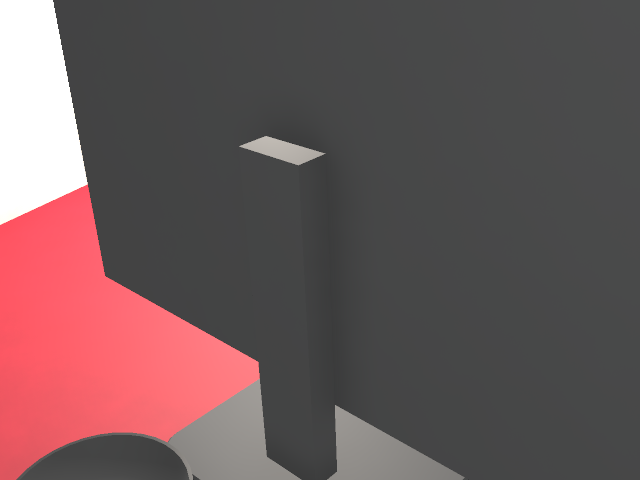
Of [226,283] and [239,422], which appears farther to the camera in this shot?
[239,422]

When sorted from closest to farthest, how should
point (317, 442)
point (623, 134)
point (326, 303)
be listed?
point (623, 134)
point (326, 303)
point (317, 442)

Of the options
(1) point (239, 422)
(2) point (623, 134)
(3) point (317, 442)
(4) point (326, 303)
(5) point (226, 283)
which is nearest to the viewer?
(2) point (623, 134)

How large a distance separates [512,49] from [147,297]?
0.46 metres

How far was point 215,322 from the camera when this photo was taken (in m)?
0.67

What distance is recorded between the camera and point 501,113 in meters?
0.40

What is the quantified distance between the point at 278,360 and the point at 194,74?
21.8cm

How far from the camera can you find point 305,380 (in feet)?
1.84

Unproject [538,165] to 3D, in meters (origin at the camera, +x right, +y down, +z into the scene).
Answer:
(0.111, -0.038, 0.395)

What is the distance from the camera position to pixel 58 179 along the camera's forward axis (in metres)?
1.15

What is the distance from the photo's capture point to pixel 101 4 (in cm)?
61.2

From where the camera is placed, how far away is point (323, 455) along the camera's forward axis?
599mm

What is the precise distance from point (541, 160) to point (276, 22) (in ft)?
0.63

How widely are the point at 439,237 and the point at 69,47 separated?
15.39 inches

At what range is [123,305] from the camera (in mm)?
876

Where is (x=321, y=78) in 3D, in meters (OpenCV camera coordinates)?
(0.001, -0.099, 0.477)

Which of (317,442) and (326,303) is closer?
(326,303)

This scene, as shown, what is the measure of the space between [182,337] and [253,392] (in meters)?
0.14

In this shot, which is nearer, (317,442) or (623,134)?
(623,134)

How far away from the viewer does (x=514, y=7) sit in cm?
37.3

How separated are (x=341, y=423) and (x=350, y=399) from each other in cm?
10.3

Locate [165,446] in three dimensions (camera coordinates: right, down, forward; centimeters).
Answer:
(-12.4, 16.6, 62.5)

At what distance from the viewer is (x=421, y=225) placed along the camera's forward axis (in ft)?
1.53
